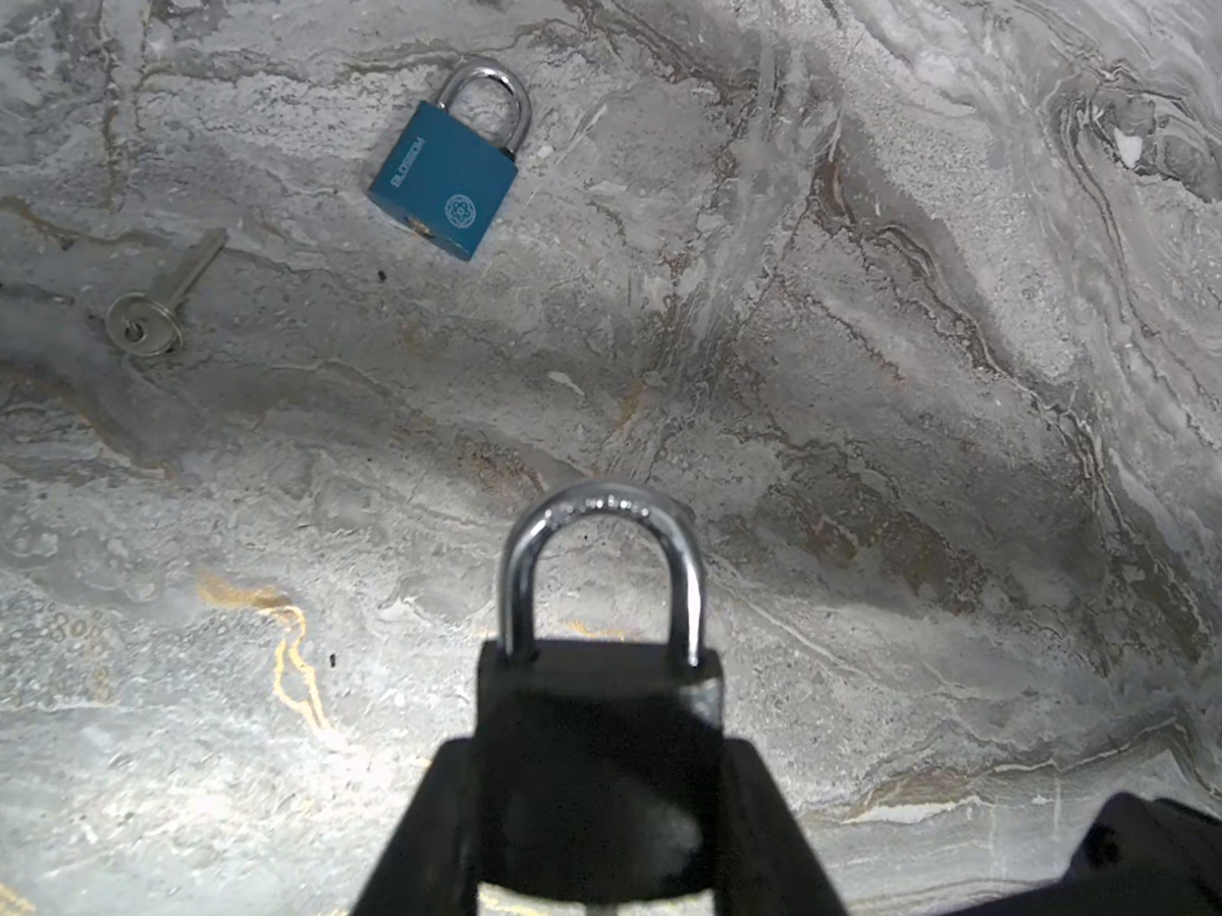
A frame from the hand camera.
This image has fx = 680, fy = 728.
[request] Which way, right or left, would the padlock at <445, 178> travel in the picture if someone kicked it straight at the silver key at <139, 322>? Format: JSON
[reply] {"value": "left"}
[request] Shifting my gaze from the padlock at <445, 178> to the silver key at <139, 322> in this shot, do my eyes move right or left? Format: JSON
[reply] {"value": "left"}
